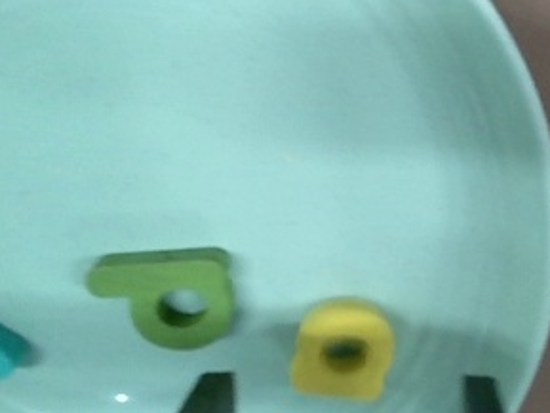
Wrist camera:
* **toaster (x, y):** Not in the image
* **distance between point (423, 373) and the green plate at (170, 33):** 4.0 inches
